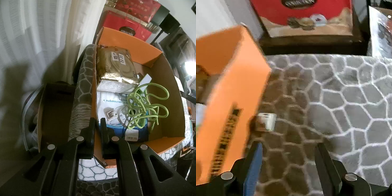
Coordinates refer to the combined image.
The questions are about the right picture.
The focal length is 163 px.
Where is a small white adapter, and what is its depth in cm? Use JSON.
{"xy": [266, 122], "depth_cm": 21.8}
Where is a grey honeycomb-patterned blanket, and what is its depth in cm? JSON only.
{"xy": [383, 118], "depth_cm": 17.7}
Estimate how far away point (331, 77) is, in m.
0.23
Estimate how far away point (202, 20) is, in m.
0.39
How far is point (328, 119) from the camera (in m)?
0.20
